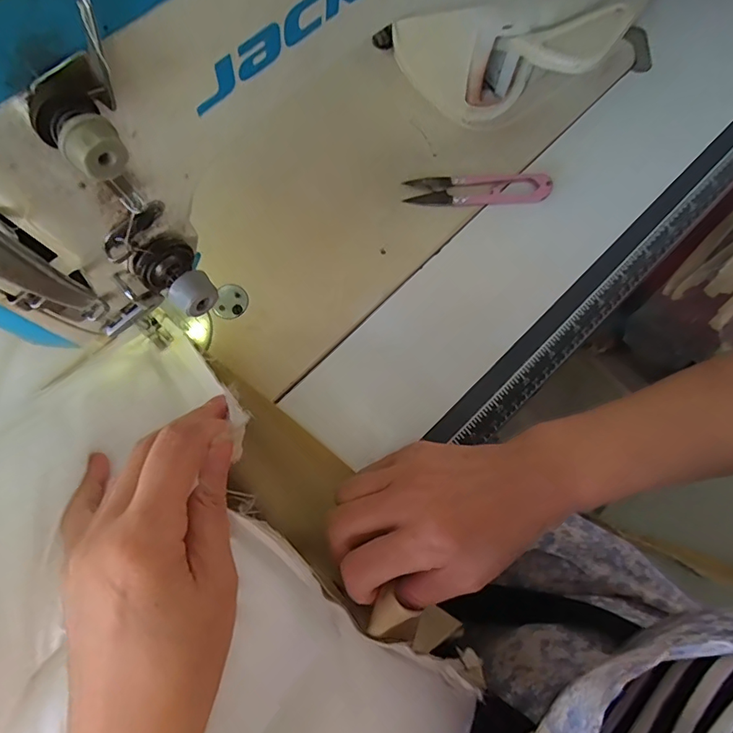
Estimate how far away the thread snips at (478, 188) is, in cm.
33.5
